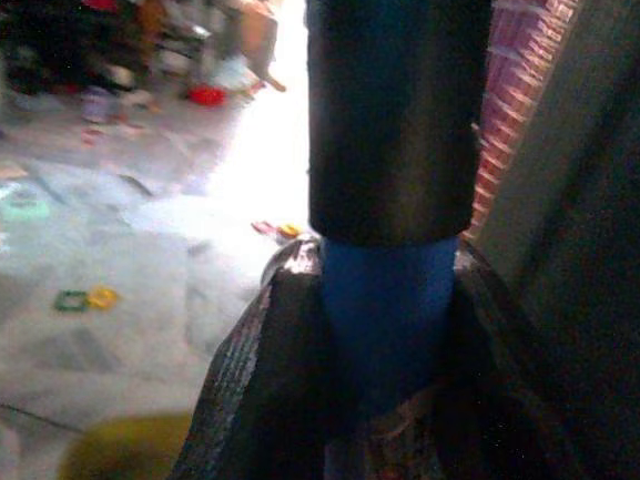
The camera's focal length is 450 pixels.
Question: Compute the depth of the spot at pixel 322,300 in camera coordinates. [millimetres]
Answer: Close to 71 millimetres.

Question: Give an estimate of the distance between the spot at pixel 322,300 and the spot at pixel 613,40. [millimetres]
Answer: Around 494 millimetres.

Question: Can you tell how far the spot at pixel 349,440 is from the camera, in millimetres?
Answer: The spot at pixel 349,440 sits about 77 millimetres away.

